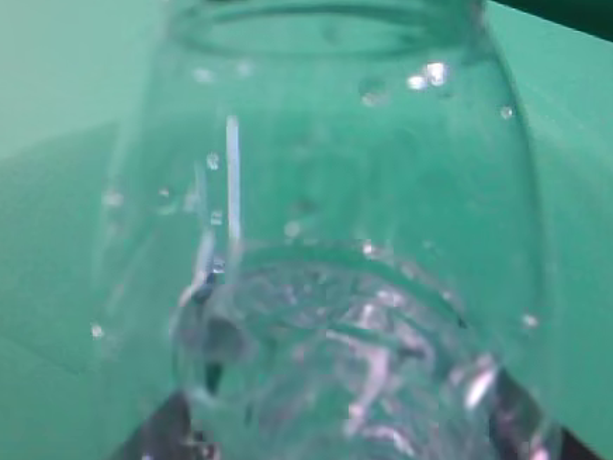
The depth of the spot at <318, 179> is 32 cm.
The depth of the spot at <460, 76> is 39 cm.
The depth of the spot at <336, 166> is 32 cm.
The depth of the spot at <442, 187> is 32 cm.
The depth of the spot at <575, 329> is 27 cm.
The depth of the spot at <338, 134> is 34 cm.
